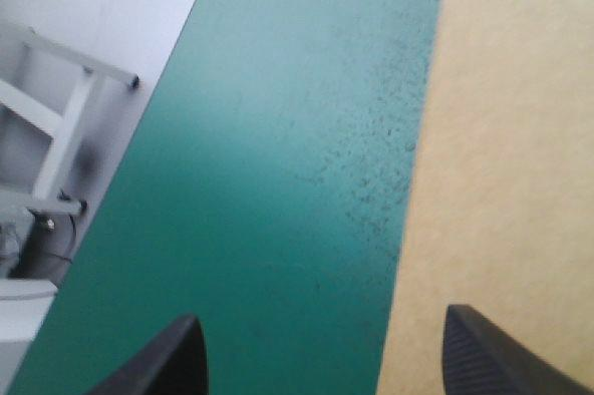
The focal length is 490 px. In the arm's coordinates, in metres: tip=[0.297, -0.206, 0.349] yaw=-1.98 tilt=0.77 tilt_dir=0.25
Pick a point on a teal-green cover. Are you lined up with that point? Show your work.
Teal-green cover: at (253, 211)
Spot straight below the gripper: (522, 328)
Offset right in the picture ≈ -0.238 m
Offset up in the picture ≈ 0.120 m
Picture right, in the arm's axes = (cos(yaw), sin(yaw)) = (cos(-1.98), sin(-1.98)) = (-0.398, -0.917)
Picture up, in the arm's axes = (-sin(yaw), cos(yaw)) = (0.917, -0.398)
Move = offset right · picture right + offset up · picture up = -0.238 · (-0.398, -0.917) + 0.120 · (0.917, -0.398) = (0.205, 0.170) m
New position = tip + move = (0.297, -0.206) + (0.205, 0.170) = (0.502, -0.036) m
Distance to move = √(0.205² + 0.170²) = 0.266 m
Lined up (within 0.02 m)? 0.266 ≥ 0.02, so no
